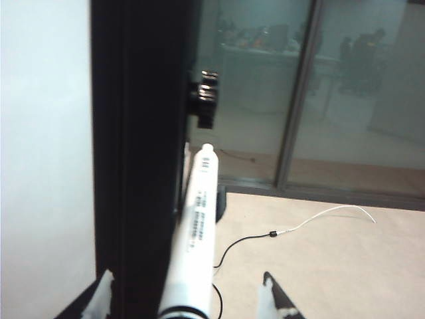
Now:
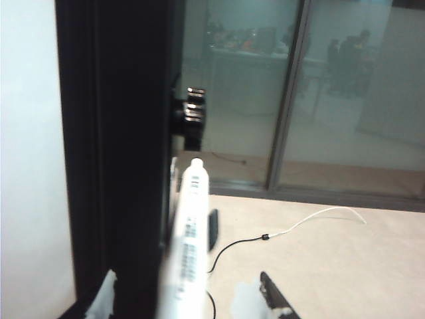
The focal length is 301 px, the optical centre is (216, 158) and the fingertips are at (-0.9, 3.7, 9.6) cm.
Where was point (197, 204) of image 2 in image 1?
[207, 180]
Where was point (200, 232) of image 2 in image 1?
[210, 203]
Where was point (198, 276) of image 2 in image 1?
[206, 236]
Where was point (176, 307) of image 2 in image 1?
[188, 258]
